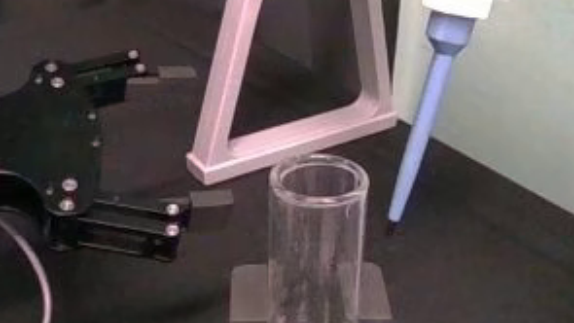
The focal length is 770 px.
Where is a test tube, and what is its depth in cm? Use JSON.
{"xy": [316, 189], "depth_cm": 14.6}
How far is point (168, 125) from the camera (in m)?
0.567
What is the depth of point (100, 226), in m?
0.309
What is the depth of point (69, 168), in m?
0.313
